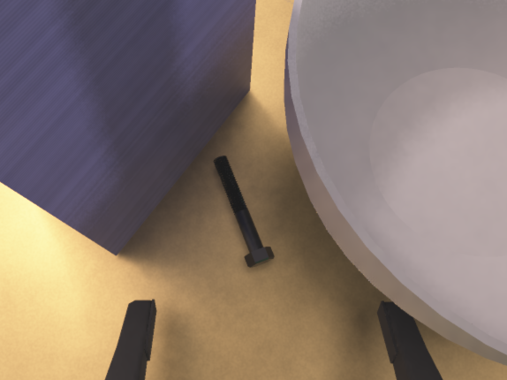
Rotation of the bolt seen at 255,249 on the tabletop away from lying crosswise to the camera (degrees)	68
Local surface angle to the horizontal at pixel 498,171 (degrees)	0
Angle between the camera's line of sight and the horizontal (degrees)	73
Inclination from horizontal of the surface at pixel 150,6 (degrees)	90
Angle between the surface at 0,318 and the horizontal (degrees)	0
